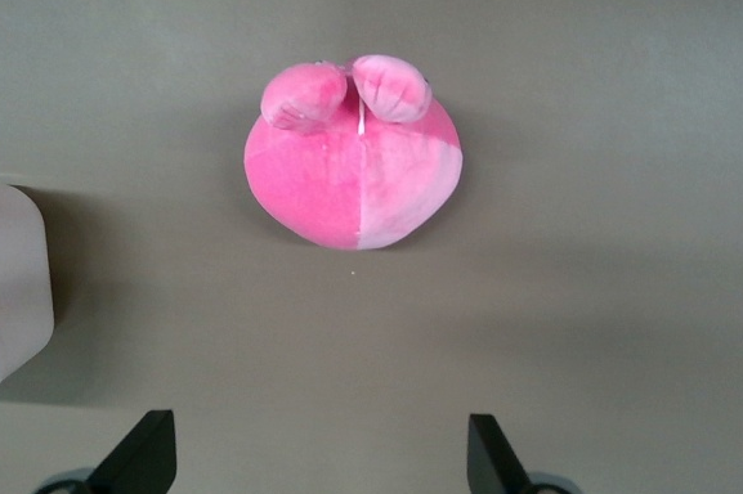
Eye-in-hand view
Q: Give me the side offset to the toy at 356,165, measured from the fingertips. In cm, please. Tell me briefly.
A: It comes to 1.0 cm right.
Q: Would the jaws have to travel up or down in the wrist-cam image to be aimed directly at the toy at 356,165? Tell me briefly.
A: In the picture, up.
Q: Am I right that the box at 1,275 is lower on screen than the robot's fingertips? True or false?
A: False.
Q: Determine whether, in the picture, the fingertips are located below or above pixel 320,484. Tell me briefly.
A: In the picture, the fingertips are above pixel 320,484.
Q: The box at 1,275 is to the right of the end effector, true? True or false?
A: False
